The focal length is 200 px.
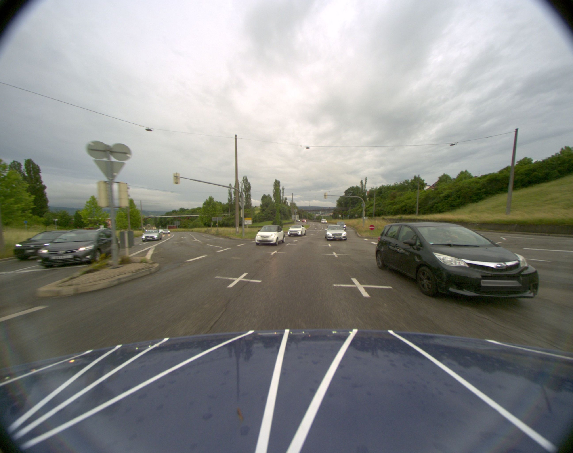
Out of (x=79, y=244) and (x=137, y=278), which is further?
(x=79, y=244)

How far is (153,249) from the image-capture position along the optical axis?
1519 centimetres

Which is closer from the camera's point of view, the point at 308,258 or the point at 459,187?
the point at 308,258

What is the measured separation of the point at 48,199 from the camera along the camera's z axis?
7452 centimetres

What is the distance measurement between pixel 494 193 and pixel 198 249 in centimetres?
5050

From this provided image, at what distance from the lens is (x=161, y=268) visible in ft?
26.8

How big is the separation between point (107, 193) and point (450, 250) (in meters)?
10.3

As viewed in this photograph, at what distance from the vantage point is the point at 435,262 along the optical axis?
440 centimetres

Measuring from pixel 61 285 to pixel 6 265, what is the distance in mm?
9012

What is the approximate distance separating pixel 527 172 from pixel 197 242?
169 feet

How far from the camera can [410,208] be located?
5901 centimetres

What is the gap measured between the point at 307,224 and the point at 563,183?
160 feet

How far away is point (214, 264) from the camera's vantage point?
8749 millimetres

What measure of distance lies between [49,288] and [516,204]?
44.9 meters

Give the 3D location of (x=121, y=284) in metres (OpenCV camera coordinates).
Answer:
(-4.66, 1.57, 5.63)

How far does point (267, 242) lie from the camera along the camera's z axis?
15.0 m

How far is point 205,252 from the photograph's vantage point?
12.2 m

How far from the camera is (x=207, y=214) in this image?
199 ft

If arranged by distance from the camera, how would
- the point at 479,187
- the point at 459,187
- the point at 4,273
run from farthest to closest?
the point at 459,187 → the point at 479,187 → the point at 4,273

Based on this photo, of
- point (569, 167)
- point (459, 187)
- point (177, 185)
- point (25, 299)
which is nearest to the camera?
point (25, 299)

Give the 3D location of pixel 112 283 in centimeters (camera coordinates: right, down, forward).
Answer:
(-486, 151, 557)

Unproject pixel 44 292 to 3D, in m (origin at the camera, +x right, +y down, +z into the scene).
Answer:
(-6.76, 1.76, 5.59)
